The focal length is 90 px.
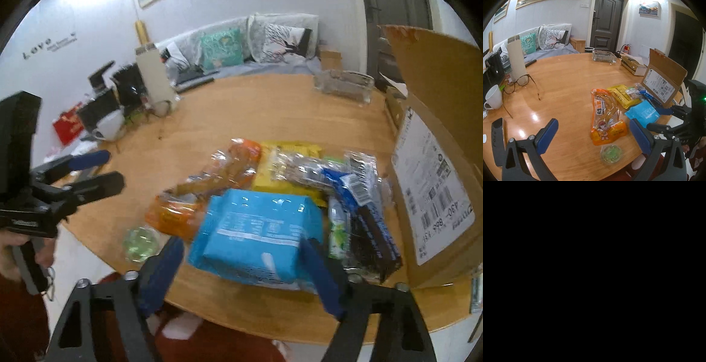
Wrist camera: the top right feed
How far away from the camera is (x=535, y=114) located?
0.19m

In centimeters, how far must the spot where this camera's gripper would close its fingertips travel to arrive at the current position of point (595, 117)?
7.1

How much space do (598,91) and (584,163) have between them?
8.33 inches

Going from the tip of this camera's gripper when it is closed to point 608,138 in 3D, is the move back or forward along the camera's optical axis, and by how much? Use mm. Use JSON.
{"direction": "forward", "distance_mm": 31}

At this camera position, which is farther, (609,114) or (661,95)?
(661,95)

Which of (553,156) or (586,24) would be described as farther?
(586,24)

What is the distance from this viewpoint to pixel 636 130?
8.8 centimetres

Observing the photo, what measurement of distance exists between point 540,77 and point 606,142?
1.178 feet

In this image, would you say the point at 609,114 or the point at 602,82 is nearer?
the point at 609,114

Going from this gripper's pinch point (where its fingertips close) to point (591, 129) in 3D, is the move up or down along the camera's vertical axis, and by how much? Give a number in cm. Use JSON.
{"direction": "down", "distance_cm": 4.3}

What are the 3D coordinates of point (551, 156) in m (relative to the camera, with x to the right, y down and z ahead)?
(-0.085, 0.125, 0.120)

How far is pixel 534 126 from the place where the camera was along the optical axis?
16.2cm

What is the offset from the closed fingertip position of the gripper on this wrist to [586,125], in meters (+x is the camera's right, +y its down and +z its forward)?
(-0.017, 0.038, 0.060)

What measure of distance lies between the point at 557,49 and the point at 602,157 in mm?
1450

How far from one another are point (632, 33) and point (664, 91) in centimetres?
233.6

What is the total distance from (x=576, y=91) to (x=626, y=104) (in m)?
0.16

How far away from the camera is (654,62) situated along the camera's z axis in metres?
0.24

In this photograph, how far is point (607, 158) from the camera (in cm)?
13.2

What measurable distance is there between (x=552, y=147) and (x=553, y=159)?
27 mm

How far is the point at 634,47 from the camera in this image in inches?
72.33

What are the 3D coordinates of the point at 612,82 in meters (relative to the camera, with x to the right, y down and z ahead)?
(0.077, -0.048, 0.345)

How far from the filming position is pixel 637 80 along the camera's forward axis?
391 mm

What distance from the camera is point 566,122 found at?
189 mm

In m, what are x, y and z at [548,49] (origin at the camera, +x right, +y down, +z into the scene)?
(-0.786, -0.767, 1.159)

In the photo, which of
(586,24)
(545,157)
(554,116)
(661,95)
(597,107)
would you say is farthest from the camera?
(586,24)

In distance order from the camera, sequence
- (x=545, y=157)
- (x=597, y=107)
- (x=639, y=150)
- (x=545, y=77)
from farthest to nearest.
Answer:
(x=545, y=77)
(x=597, y=107)
(x=639, y=150)
(x=545, y=157)

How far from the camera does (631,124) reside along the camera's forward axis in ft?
0.34
